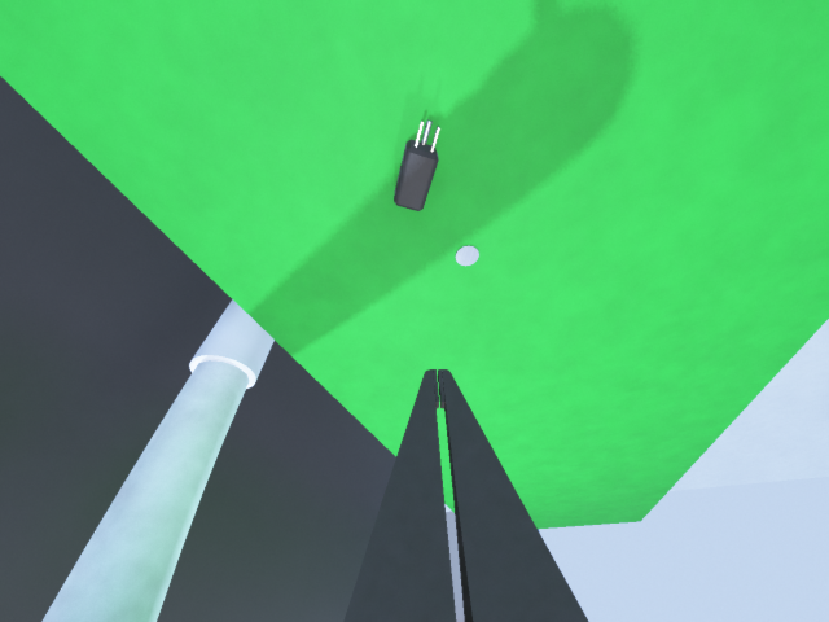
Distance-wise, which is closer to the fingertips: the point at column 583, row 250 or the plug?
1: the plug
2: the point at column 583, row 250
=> 1
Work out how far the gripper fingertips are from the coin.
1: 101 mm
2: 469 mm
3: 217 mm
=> 3
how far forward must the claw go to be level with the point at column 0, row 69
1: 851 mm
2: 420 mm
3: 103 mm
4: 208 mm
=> 4
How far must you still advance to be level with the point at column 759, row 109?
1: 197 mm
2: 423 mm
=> 1
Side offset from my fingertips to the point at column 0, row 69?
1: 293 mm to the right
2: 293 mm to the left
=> 2
